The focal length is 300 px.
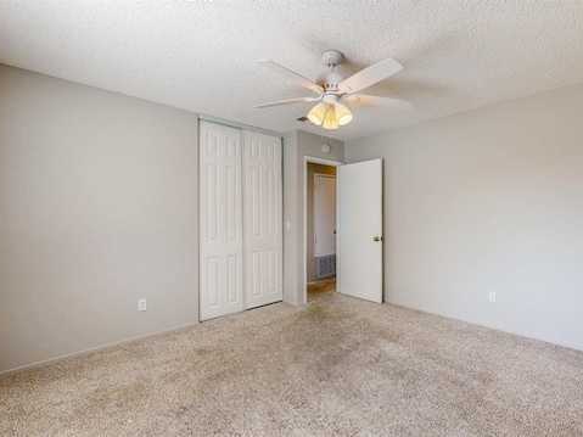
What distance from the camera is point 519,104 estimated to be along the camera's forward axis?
2778 millimetres

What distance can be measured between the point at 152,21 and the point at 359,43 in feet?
4.27

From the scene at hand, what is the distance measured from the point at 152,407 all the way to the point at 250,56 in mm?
2492

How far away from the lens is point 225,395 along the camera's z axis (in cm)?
212

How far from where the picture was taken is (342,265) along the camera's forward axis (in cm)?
454

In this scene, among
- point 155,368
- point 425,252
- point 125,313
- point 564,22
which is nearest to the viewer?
point 564,22

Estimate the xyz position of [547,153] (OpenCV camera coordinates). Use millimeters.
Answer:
(2449, -618, 2618)

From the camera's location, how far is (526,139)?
108 inches

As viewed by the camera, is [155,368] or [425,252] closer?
[155,368]

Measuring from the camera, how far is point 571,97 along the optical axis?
2454 mm

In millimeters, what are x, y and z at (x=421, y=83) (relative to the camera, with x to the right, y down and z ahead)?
(1164, -1198, 2544)

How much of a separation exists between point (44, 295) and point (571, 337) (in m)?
4.56

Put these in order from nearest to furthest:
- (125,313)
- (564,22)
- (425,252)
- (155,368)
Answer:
(564,22) → (155,368) → (125,313) → (425,252)

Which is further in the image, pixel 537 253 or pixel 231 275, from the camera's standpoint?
pixel 231 275

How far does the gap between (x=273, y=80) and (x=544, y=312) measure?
3.32 meters

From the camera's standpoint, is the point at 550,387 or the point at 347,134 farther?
the point at 347,134

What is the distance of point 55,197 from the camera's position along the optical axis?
2.71m

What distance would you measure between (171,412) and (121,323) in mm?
1351

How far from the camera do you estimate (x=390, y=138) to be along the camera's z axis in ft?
13.1

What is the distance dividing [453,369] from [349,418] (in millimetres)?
1031

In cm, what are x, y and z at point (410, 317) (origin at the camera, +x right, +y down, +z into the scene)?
(144, 117, 343)

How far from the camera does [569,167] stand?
2.48 metres

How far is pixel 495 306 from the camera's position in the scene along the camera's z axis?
9.77ft
